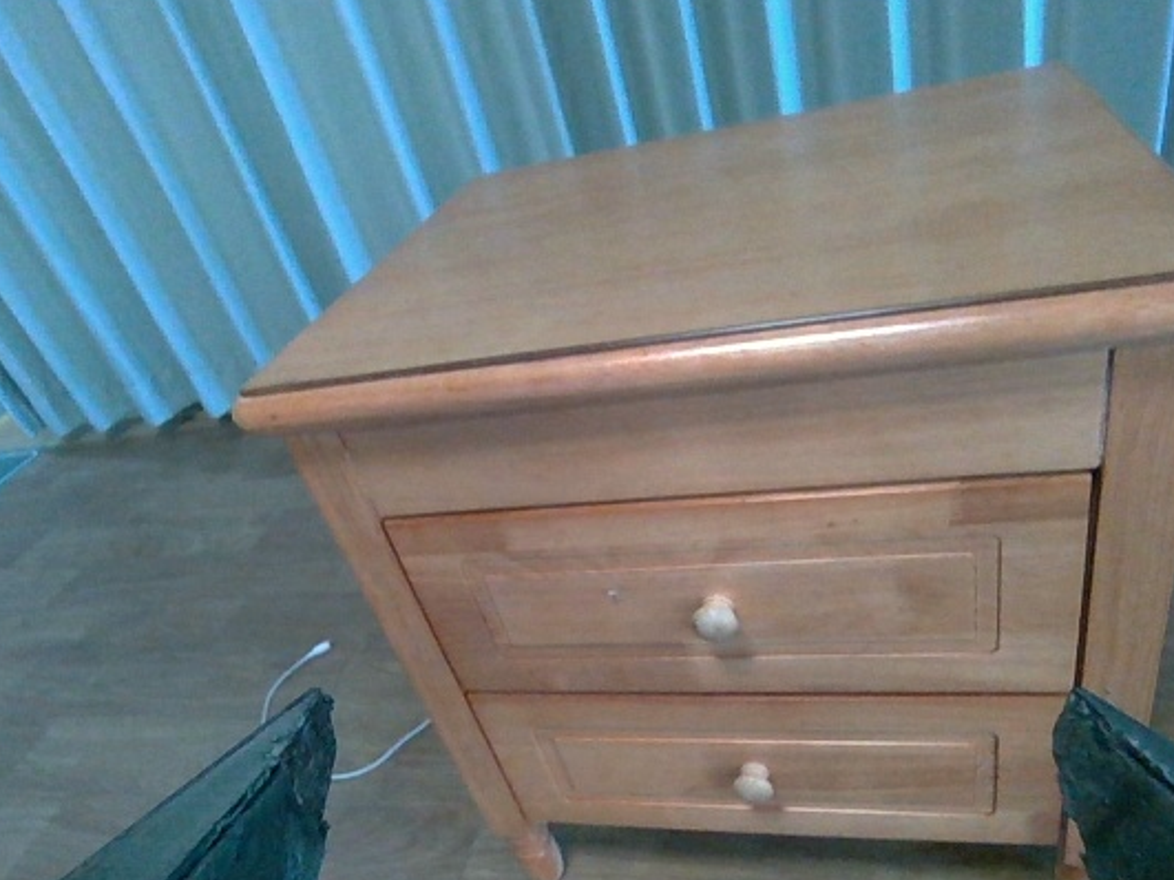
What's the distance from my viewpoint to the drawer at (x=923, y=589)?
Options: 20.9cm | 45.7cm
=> 45.7cm
